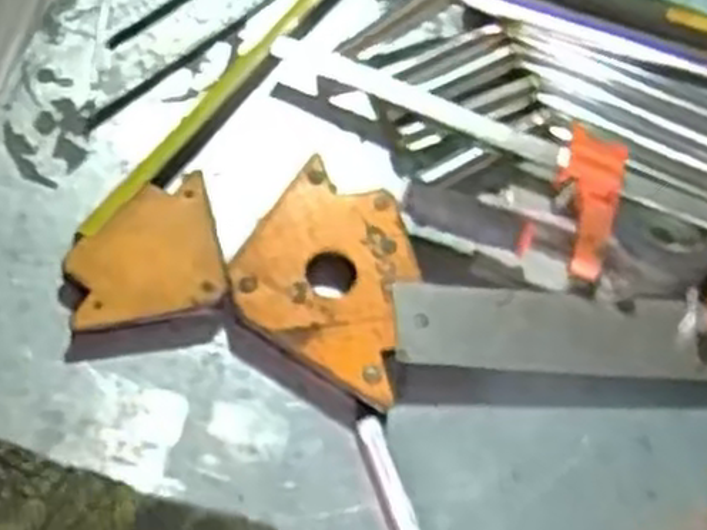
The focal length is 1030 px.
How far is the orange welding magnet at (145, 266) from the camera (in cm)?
56.2
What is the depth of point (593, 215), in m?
0.56
